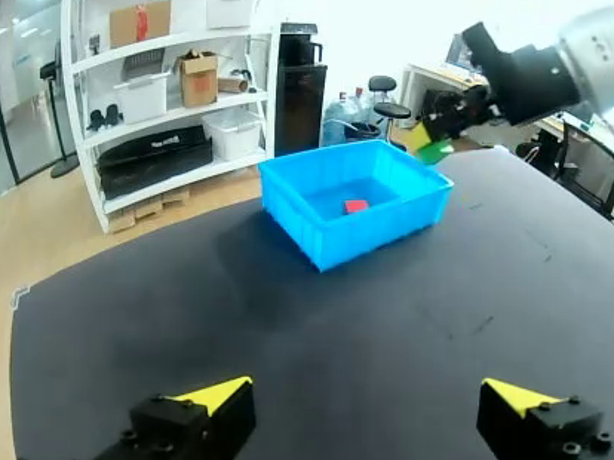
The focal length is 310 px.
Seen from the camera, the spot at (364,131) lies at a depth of 2135 mm.
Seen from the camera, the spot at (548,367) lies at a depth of 243 mm.
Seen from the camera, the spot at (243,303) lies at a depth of 324 mm.
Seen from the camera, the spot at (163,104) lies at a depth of 1376 mm.
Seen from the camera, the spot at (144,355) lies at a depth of 268 mm.
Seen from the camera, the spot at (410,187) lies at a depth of 476 mm.
